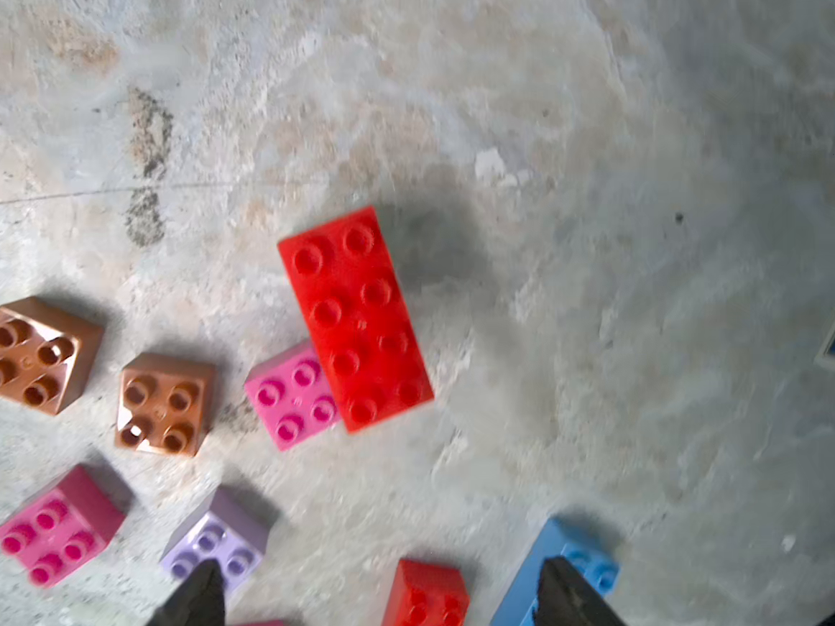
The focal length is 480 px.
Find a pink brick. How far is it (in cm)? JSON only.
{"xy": [60, 530], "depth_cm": 19.4}
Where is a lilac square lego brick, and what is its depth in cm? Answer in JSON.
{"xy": [223, 536], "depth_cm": 20.3}
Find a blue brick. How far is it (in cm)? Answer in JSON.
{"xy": [563, 539], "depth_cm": 22.5}
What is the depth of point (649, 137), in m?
0.206
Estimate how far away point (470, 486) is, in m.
0.231
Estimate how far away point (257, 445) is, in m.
0.217
